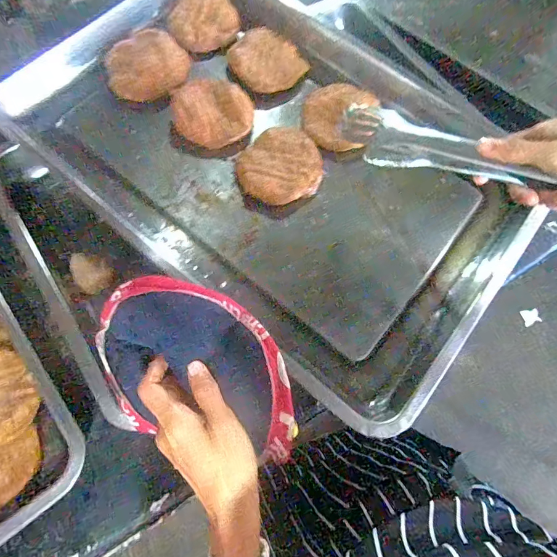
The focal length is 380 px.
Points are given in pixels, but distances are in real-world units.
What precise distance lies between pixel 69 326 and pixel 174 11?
445 mm

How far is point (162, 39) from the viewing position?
51.0cm

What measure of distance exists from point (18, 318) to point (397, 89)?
53.1 cm

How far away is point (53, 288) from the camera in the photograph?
1.366ft

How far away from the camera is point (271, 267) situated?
1.413 feet

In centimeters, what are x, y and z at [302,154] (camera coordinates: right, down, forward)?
(2.9, -15.2, 47.0)

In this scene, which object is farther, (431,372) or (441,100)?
(441,100)

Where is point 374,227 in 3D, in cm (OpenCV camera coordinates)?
(11.6, -6.1, 46.0)

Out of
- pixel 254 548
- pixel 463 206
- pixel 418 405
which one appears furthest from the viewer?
pixel 463 206

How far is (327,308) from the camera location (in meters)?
0.415

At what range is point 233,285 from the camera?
1.381ft

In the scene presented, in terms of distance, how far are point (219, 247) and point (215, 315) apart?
0.359 feet

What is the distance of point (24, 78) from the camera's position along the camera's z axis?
467 millimetres

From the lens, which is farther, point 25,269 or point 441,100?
point 441,100

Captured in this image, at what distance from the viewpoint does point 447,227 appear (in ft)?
1.497

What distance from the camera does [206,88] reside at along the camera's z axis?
19.33 inches

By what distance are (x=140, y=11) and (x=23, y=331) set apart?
1.483 feet

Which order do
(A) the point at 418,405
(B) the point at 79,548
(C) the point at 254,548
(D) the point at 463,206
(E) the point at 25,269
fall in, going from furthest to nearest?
(D) the point at 463,206 > (E) the point at 25,269 > (B) the point at 79,548 > (A) the point at 418,405 > (C) the point at 254,548

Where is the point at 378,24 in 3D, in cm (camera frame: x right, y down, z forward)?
(15.0, -37.9, 57.3)

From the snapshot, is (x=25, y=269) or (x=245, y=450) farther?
(x=25, y=269)

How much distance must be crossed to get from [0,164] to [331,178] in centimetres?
39.6

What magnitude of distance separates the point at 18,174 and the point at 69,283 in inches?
6.01

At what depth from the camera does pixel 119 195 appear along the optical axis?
44.7 cm
